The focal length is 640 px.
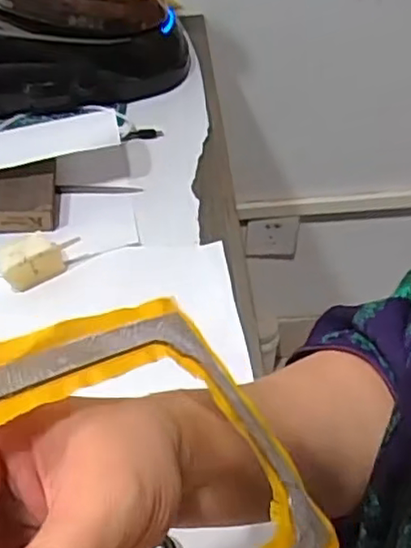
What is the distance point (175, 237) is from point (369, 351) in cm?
25.6

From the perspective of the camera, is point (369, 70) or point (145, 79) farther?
point (369, 70)

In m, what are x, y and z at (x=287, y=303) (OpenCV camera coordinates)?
(0.166, 0.064, 1.327)

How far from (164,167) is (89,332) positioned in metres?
0.472

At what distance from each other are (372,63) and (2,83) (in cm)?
58.8

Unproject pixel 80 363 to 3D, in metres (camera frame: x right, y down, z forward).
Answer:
(-0.037, 0.026, 0.183)

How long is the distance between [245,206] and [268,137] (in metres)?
0.118

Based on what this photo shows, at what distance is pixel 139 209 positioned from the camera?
60.7 centimetres

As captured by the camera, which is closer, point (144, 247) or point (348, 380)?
point (348, 380)

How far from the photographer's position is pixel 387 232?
4.050ft

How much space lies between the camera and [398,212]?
120.3 cm

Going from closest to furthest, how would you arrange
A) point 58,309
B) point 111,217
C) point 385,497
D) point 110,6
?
point 385,497 < point 58,309 < point 111,217 < point 110,6

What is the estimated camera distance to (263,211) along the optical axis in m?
1.154

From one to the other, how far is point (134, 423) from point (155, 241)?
38.5 cm

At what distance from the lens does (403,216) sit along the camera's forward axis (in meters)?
1.210

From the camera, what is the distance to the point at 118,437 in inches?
7.16

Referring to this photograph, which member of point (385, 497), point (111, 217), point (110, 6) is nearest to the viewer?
point (385, 497)

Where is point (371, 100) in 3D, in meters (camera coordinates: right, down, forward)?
(0.274, -0.285, 1.145)

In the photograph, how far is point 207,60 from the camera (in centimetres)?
87.1

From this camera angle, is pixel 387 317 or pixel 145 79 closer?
pixel 387 317

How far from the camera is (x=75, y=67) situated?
28.69 inches

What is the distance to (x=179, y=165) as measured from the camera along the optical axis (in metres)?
0.649

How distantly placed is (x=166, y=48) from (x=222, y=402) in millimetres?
638
